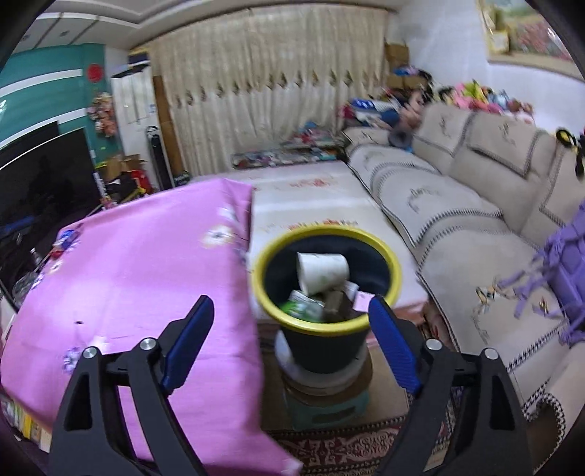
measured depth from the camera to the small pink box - 0.376 meters
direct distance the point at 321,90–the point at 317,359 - 2.826 meters
